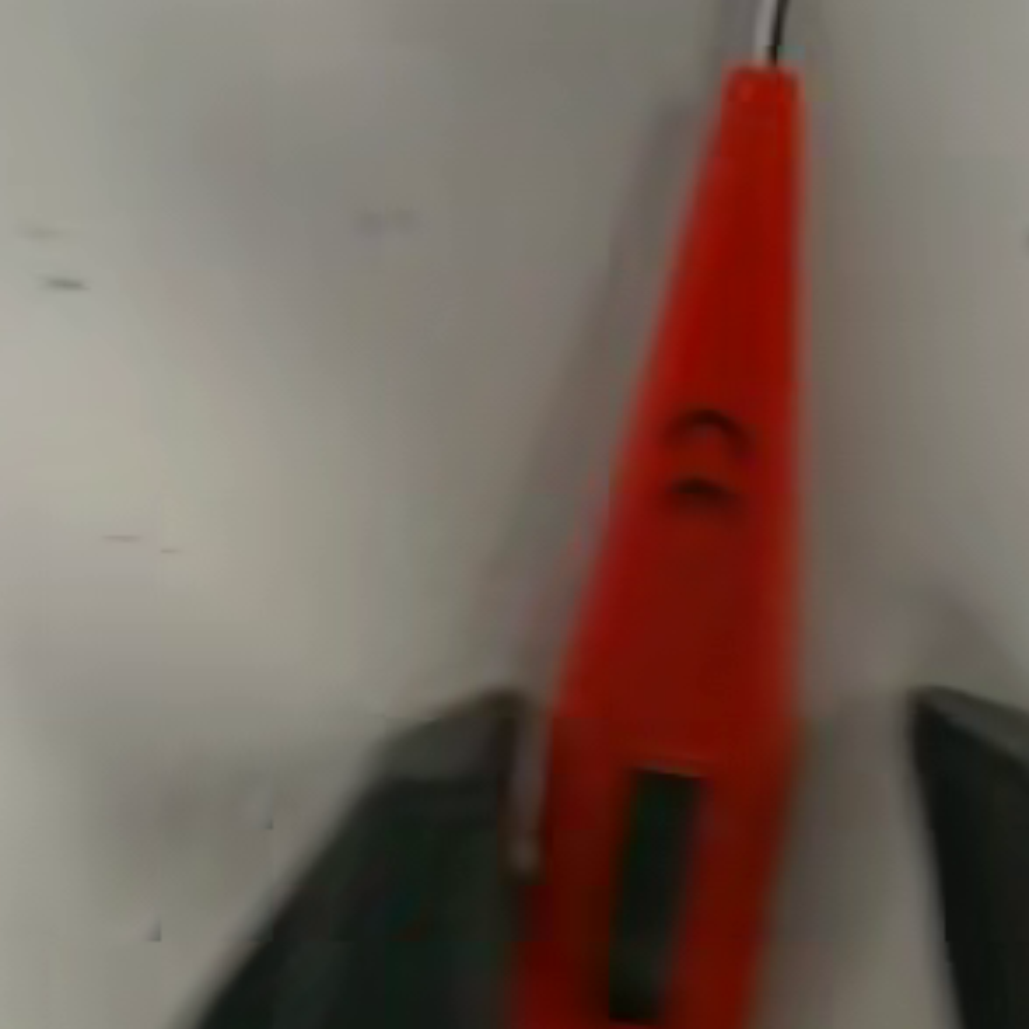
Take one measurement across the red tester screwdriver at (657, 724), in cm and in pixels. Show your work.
Physical size: about 1.8 cm
Endpoints: (550, 712), (797, 741)
Size in the image = sqrt((797 - 550)^2 + (741 - 712)^2) = 249 px
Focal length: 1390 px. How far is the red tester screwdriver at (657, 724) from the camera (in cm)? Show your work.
Distance = focal length * physical size / size in the image = 1390 * 1.8 / 249 = 10.0 cm
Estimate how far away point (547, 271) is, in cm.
9.6
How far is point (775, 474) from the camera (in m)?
0.10
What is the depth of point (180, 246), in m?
0.10
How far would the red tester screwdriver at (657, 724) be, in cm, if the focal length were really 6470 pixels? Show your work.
Distance = focal length * physical size / size in the image = 6470 * 1.8 / 249 = 46.8 cm
